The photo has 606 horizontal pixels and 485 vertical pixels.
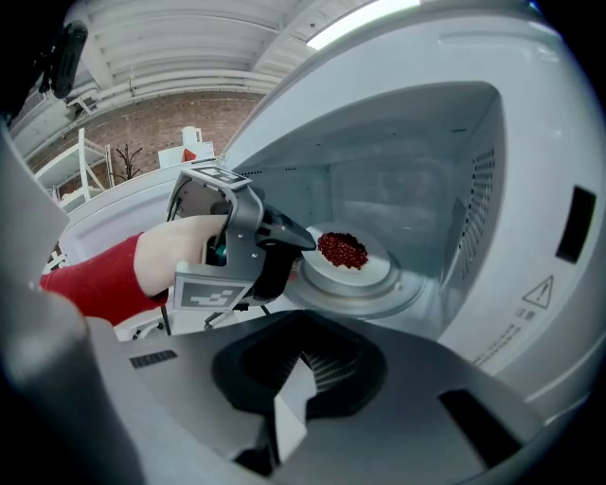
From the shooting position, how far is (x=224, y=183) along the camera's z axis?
0.12 metres

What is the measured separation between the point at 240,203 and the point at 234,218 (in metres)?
0.01

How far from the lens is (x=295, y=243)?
16.8cm

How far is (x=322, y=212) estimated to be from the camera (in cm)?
37.2

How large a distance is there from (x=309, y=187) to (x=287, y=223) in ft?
0.63

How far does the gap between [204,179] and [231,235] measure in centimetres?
6.6

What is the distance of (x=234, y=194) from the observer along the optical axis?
115 millimetres

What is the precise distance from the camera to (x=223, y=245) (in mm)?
105

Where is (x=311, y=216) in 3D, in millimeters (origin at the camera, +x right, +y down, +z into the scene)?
(18, -53, 356)

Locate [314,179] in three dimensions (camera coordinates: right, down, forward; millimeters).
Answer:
(24, -141, 332)

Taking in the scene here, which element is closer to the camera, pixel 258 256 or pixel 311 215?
pixel 258 256

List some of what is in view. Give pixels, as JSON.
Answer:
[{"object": "white plate", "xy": [371, 272]}, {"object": "glass turntable", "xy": [379, 298]}, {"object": "food", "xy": [341, 249]}]

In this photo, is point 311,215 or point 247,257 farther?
point 311,215

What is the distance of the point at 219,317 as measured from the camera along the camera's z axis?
0.95 metres

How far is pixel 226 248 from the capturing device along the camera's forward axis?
0.10 meters

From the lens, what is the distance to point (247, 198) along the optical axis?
0.13 metres

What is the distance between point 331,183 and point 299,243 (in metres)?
0.25
